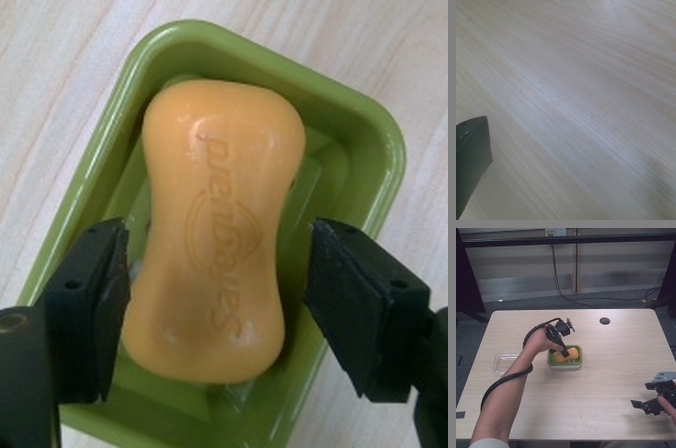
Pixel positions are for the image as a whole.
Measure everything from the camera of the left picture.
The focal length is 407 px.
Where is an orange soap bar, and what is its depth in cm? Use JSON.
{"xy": [217, 224], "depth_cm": 9.6}
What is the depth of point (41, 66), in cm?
15.5
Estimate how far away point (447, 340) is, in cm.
6.3
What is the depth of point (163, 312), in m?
0.101
